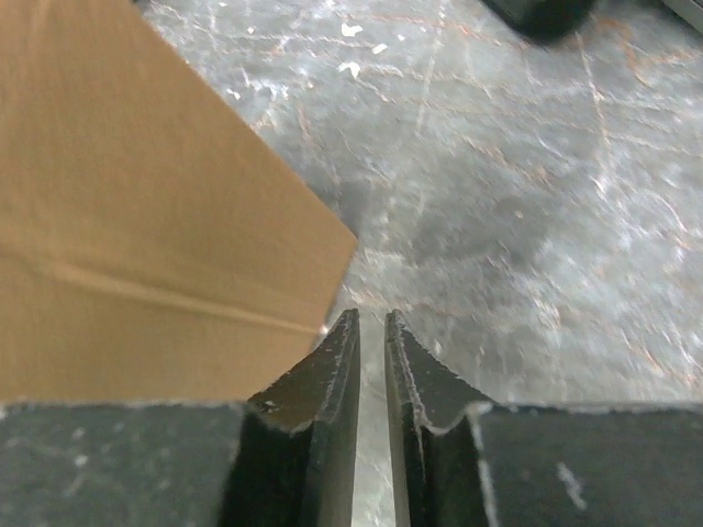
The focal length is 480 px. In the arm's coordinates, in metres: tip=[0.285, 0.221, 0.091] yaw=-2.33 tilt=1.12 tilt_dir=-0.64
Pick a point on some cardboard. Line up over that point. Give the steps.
Cardboard: at (127, 273)
Spot straight below the gripper: (413, 336)
Gap right in the picture ≈ -0.042 m
Gap up in the picture ≈ 0.005 m
Picture right, in the arm's axes = (cos(yaw), sin(yaw)) = (cos(-2.33), sin(-2.33)) = (-0.688, -0.725)
Picture up, in the arm's axes = (-sin(yaw), cos(yaw)) = (0.725, -0.688)
Move = gap right × picture right + gap up × picture up = -0.042 × (-0.688, -0.725) + 0.005 × (0.725, -0.688) = (0.033, 0.027) m
Goal = tip + move = (0.285, 0.221) + (0.033, 0.027) = (0.318, 0.248) m
Distance to move = √(0.033² + 0.027²) = 0.043 m
Lined up before moving (within 0.02 m)? 0.043 ≥ 0.02, so no
